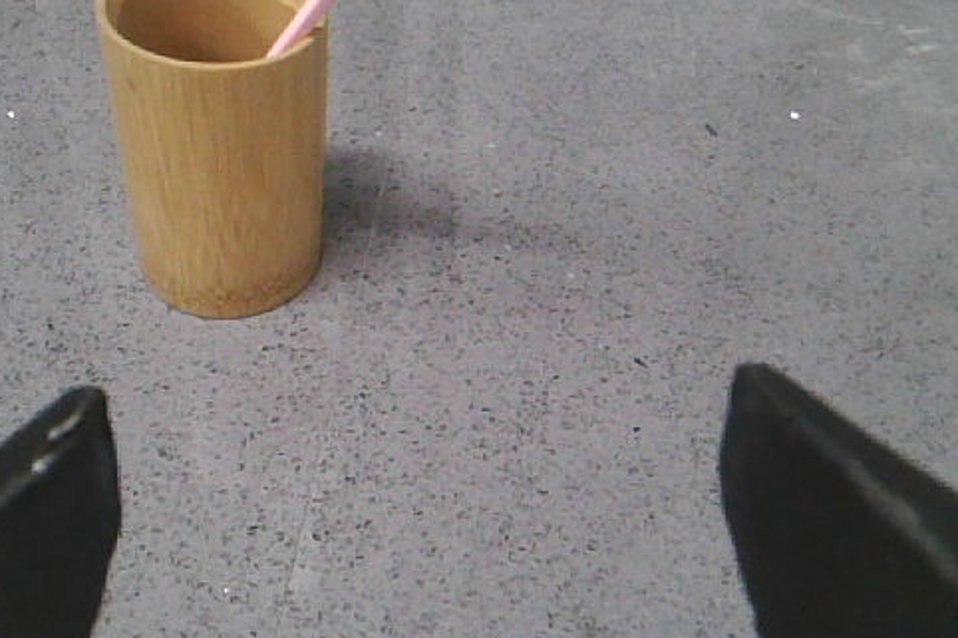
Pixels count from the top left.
Going 33 centimetres along the direction the fingers point: short of the yellow-brown bamboo cylinder still? (yes/no) No
Should the TCP slide left or right to align with the yellow-brown bamboo cylinder? Tell me briefly. The yellow-brown bamboo cylinder? left.
